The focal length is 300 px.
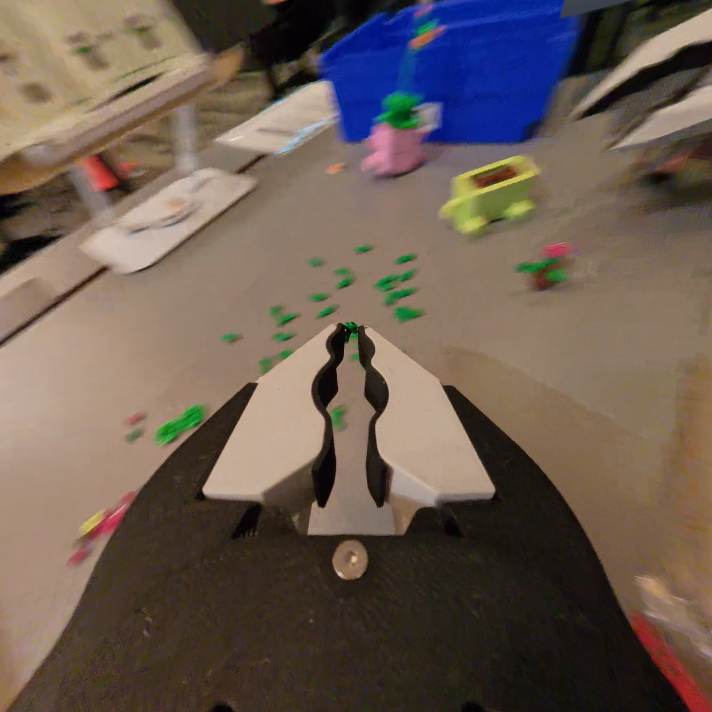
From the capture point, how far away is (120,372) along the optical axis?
11.32 inches

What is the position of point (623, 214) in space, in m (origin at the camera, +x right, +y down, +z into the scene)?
(0.254, -0.135, 0.284)

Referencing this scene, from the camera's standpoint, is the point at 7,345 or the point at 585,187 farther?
the point at 7,345

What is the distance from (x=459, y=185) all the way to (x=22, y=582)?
0.455 m

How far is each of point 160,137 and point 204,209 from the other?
11.300ft

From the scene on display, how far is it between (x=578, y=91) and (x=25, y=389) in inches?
31.04

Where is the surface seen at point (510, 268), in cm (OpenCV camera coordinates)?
(14.1, -8.0, 27.3)

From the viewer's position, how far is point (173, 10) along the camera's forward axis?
31.8cm

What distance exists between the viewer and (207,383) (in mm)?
262

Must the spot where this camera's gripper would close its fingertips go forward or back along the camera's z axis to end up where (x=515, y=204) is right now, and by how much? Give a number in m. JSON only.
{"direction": "forward", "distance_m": 0.144}

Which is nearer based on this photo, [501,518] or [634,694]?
[634,694]

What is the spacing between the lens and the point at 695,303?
221mm

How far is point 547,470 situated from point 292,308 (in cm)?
24.2

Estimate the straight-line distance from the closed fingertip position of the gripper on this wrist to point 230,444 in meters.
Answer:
0.092

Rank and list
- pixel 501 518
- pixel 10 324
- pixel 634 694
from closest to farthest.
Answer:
pixel 634 694, pixel 501 518, pixel 10 324

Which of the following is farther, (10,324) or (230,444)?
(10,324)

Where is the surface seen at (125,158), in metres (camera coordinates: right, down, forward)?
(-2.091, -1.785, 2.706)

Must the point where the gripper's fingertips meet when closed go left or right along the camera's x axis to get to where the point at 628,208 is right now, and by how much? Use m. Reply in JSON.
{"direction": "right", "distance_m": 0.261}

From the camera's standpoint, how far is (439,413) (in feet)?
0.277

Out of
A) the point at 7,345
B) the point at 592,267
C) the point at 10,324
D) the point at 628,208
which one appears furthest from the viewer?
the point at 10,324

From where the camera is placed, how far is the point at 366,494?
0.623ft

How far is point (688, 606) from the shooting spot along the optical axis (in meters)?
0.139

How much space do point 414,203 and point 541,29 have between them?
34.5 centimetres

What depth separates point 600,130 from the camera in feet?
1.208

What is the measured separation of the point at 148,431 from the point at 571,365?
0.330 metres

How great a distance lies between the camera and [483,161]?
378 mm

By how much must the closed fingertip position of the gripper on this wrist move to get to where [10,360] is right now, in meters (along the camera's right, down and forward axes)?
(-0.378, 0.019, 0.175)
